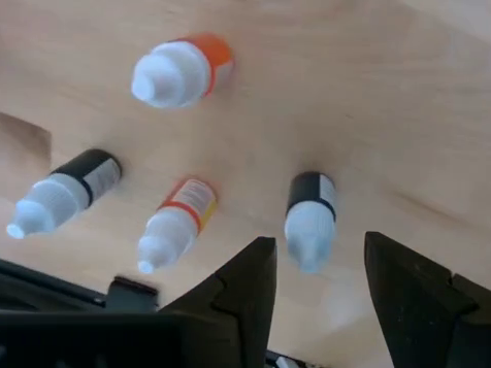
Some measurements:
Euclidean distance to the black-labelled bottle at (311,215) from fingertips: 1.0 centimeters
